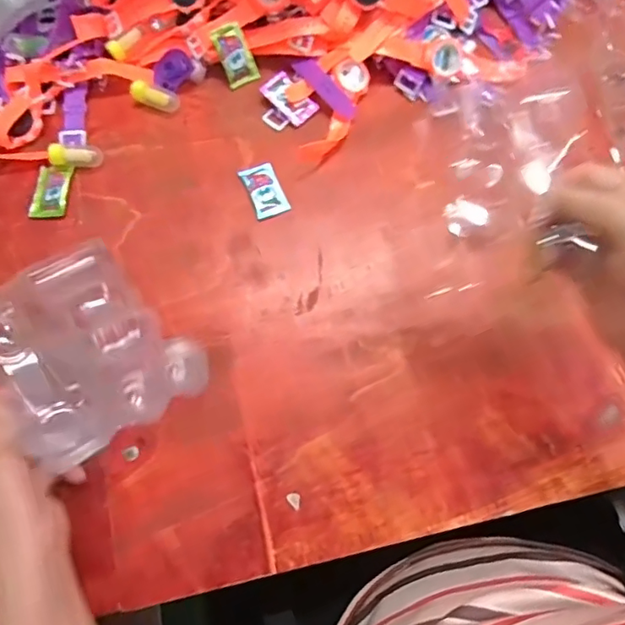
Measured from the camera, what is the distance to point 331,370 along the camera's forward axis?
41.9 centimetres

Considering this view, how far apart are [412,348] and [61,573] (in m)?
0.293

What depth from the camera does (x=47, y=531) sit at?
0.322 metres

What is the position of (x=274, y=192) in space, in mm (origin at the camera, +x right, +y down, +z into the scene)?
(-35, -109, 465)

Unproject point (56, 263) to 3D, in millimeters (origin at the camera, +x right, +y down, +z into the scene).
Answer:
(-218, -42, 435)

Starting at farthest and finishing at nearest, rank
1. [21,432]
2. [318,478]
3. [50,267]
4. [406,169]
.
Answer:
[406,169] > [50,267] > [318,478] > [21,432]

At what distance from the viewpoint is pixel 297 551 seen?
0.375m

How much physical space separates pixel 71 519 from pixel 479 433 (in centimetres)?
31.7

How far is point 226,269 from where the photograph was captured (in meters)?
0.446

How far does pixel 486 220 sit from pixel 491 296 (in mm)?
67

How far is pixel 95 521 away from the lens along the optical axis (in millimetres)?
384

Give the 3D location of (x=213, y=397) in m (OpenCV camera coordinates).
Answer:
(-0.080, 0.068, 0.411)

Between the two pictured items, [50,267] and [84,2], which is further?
[84,2]

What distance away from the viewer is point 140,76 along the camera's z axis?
502 mm

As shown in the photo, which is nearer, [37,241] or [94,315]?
[94,315]

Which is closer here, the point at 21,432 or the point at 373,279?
the point at 21,432

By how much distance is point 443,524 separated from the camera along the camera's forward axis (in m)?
0.382

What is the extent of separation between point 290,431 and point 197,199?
0.741 feet

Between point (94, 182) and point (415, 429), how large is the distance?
36.3cm

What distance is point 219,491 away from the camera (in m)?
0.392

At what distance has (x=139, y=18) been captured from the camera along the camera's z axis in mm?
495

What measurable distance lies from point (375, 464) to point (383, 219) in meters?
0.214

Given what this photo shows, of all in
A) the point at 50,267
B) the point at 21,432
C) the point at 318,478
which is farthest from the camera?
the point at 50,267
